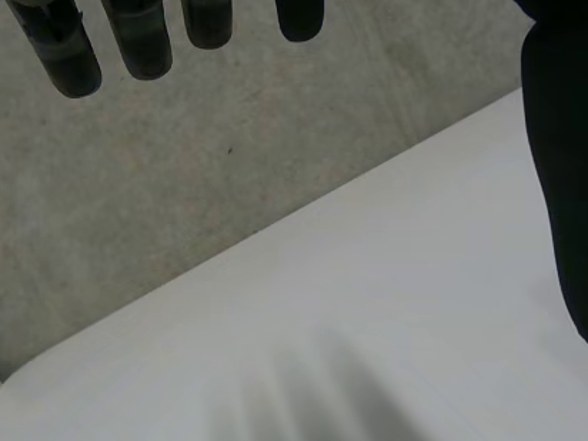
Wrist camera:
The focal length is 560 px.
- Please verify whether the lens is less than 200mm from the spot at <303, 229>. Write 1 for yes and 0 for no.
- 0
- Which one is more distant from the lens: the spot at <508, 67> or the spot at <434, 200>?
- the spot at <508, 67>
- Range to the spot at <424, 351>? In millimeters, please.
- 312mm
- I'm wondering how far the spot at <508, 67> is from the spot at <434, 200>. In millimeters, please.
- 310mm
